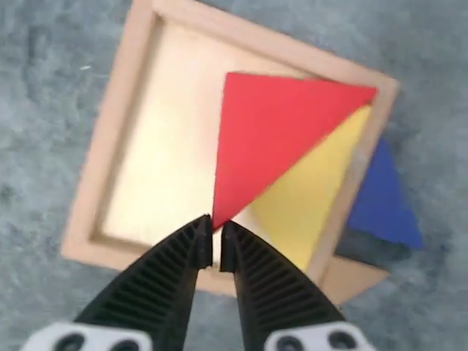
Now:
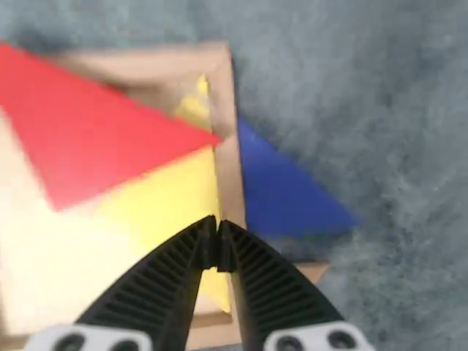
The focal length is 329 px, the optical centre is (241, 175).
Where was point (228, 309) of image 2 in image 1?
hidden
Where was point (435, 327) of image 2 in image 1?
out of view
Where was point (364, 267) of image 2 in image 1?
[406, 287]
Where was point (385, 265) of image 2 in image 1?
[421, 292]
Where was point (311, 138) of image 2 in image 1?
[421, 172]
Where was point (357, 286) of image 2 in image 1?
[394, 299]
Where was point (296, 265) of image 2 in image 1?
[360, 264]
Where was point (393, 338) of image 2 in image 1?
[398, 350]
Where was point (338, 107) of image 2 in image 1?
[452, 158]
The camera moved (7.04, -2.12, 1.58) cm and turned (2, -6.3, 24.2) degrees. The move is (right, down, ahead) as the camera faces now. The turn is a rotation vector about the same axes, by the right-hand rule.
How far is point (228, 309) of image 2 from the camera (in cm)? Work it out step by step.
Same point in image 1: hidden, so can't triangulate
Depth by eye ≈ 14.6 cm
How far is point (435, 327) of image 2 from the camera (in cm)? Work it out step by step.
Same point in image 1: out of view, so can't triangulate
Depth by eye ≈ 15.7 cm
